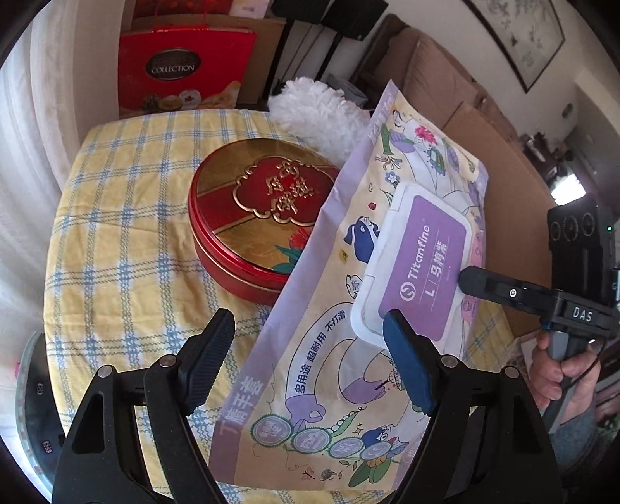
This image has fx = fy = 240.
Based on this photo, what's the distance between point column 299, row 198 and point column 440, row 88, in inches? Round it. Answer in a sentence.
The actual distance between point column 299, row 198 and point column 440, row 88 is close to 42 inches.

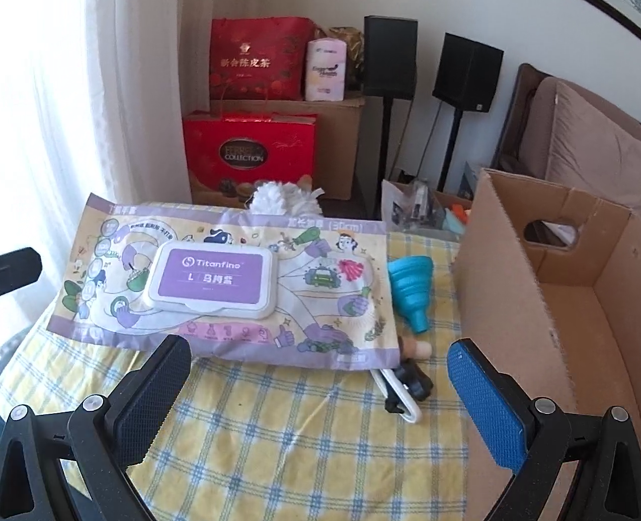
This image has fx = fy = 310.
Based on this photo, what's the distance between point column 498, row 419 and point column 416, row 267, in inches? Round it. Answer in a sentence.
The actual distance between point column 498, row 419 and point column 416, row 267 is close to 9 inches.

